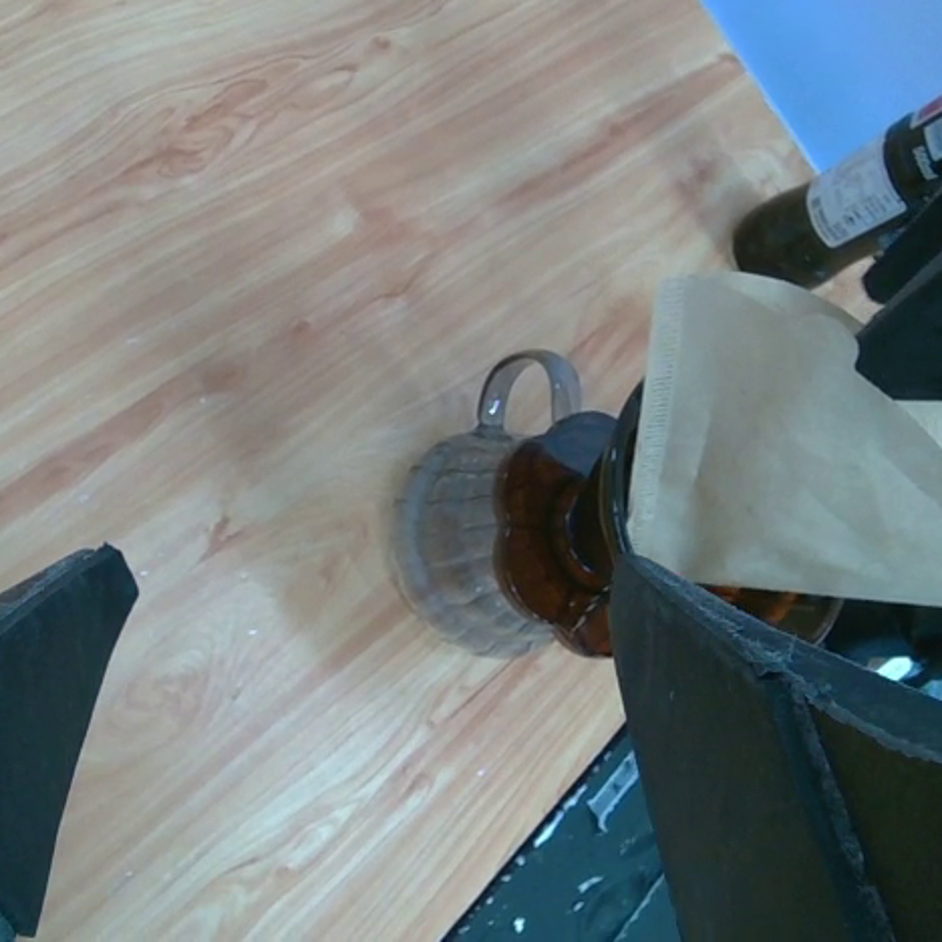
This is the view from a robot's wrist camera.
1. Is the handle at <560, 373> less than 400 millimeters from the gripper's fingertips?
Yes
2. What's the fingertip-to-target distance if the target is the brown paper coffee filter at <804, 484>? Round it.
The fingertips are 17 centimeters from the brown paper coffee filter at <804, 484>.
